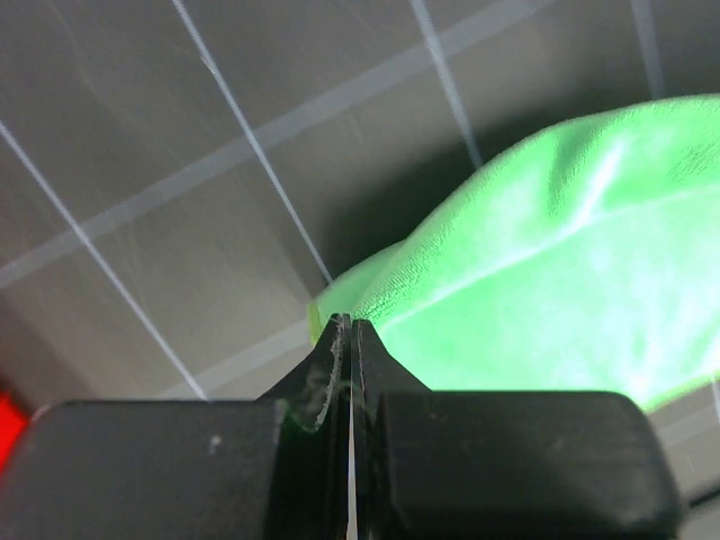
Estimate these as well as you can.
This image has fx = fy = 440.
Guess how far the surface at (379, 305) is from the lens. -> approximately 17.0 centimeters
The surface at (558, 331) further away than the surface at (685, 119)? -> yes
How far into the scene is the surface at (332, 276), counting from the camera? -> approximately 25.4 centimeters
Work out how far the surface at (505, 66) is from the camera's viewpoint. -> approximately 22.8 centimeters
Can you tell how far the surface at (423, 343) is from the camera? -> approximately 21.6 centimeters
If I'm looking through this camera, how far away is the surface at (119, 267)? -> approximately 23.7 centimeters
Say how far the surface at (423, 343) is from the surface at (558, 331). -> approximately 7.4 centimeters
